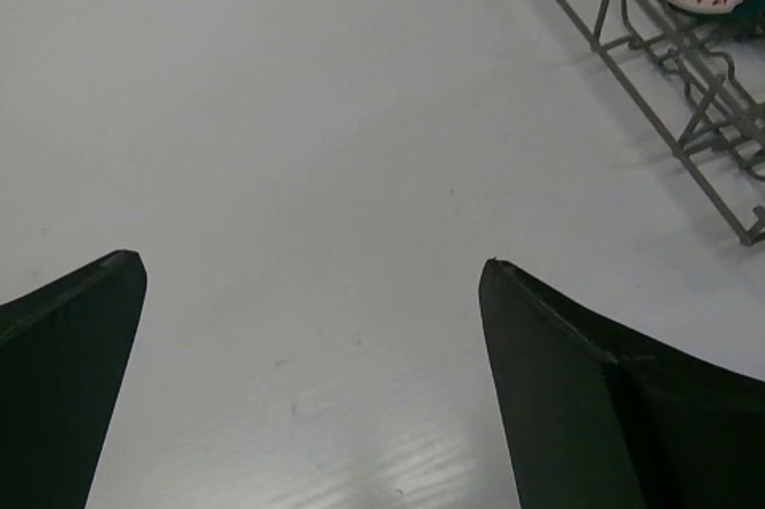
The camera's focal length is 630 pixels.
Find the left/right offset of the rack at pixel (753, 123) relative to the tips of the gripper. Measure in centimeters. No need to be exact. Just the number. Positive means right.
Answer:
+23
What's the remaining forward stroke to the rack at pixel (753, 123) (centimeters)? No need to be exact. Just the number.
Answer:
16
